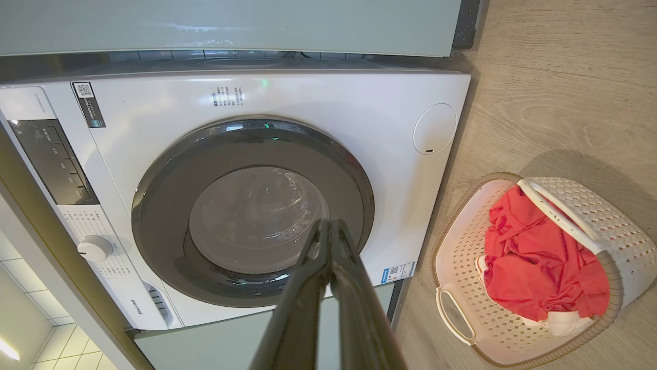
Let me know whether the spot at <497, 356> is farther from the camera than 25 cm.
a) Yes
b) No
a
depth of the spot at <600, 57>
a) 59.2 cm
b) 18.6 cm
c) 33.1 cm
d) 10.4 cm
c
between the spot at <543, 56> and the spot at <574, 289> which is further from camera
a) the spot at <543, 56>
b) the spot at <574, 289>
a
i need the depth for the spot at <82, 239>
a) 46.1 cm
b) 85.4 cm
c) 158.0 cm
a
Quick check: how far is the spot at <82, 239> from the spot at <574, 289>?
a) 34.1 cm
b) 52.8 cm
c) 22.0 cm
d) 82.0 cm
d
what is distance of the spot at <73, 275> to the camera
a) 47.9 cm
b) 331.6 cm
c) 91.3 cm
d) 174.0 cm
a
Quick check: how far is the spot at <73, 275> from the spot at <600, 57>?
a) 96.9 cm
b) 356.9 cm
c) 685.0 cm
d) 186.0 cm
a
